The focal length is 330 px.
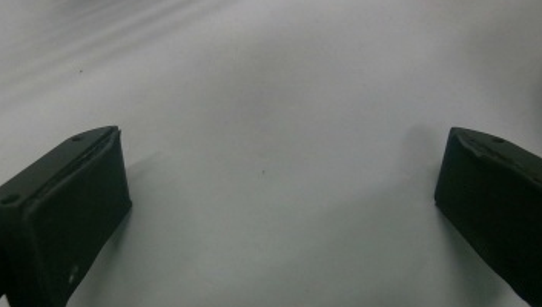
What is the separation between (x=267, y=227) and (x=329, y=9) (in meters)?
0.087

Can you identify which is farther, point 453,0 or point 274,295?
point 453,0

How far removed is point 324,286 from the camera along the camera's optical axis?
0.309 ft

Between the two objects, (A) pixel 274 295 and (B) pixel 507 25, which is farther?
(B) pixel 507 25

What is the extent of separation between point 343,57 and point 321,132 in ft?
0.104

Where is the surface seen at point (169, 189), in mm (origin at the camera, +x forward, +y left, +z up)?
(102, 31, -11)

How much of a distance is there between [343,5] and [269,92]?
1.97 inches

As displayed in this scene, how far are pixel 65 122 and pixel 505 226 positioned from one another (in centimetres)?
12.6

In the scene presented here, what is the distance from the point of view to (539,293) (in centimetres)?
6.3

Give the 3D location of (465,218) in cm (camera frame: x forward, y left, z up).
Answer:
(8.1, -4.7, -1.6)

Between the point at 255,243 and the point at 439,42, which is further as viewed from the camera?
the point at 439,42

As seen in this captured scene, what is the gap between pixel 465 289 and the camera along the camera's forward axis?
0.313ft

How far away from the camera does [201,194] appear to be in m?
0.102

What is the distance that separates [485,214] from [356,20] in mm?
85

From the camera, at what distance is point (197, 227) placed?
0.098 meters

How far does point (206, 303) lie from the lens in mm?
91

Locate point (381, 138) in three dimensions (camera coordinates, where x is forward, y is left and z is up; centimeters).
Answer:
(11.1, -3.6, 0.5)

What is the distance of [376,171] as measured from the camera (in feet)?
0.350

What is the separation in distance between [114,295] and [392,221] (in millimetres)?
82

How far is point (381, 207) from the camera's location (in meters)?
0.103

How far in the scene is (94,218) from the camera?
0.073 m
